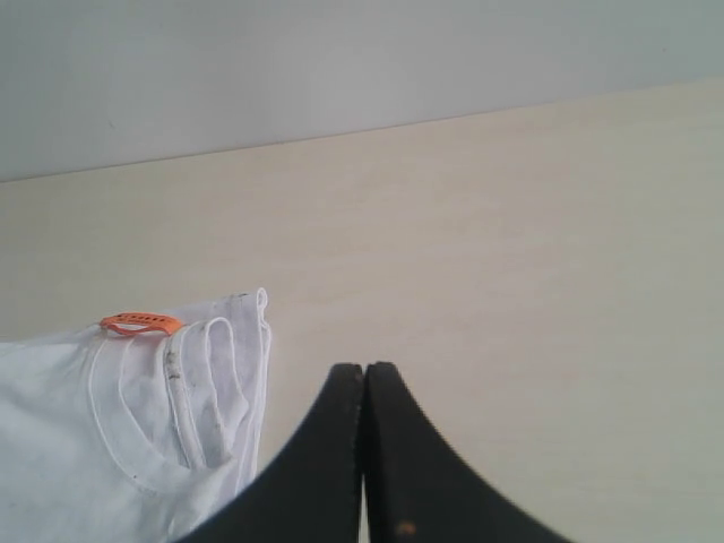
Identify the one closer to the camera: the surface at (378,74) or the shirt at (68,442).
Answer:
the shirt at (68,442)
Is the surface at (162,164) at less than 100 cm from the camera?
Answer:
yep
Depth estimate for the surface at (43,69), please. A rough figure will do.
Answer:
approx. 50 cm
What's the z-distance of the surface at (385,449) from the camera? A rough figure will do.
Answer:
approx. 8 cm
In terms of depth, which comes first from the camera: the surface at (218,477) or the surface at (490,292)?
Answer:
the surface at (218,477)
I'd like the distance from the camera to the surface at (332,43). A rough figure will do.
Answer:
approx. 46 cm
